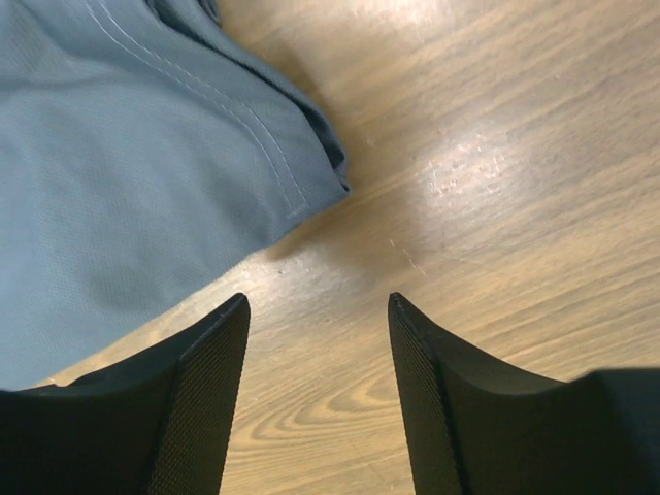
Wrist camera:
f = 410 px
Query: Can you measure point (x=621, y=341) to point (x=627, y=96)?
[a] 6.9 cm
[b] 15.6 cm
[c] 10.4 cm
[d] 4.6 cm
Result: c
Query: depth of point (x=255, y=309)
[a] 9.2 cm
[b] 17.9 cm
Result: b
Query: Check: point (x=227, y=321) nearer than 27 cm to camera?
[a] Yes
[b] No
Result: a
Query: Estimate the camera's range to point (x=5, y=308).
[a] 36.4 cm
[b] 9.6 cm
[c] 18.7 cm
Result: c
